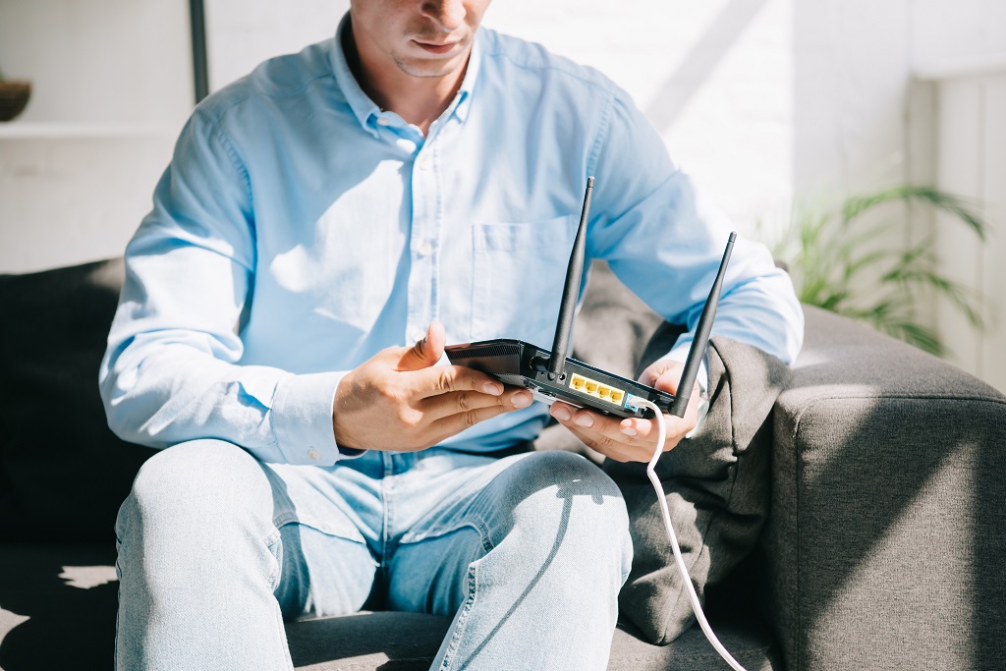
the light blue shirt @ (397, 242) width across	60 centimetres
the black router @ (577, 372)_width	21 centimetres
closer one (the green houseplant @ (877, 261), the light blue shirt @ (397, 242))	the light blue shirt
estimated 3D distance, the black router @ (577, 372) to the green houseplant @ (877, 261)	140 centimetres
